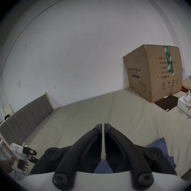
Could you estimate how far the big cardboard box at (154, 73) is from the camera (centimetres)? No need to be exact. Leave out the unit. 40
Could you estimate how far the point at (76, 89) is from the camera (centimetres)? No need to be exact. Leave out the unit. 116
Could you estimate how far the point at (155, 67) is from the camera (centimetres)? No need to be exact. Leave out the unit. 38
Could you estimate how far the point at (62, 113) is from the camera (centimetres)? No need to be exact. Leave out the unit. 93
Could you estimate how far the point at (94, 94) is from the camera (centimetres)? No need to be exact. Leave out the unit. 116
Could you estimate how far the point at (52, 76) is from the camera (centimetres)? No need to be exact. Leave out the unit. 111
